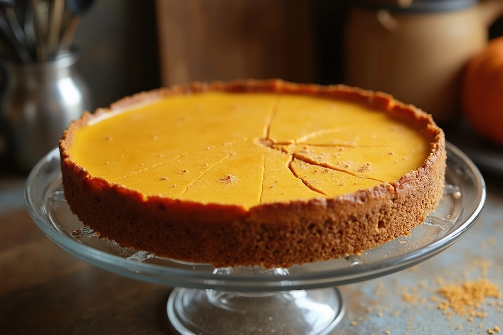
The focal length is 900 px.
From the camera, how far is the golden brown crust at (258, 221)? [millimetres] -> 509
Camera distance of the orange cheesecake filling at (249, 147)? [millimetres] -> 608
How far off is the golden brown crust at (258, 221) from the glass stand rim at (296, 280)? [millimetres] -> 40
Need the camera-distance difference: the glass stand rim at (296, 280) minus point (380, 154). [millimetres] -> -93
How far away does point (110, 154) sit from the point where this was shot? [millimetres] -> 603
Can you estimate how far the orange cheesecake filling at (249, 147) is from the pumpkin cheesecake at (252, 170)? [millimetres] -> 42
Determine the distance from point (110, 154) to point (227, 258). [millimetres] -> 130
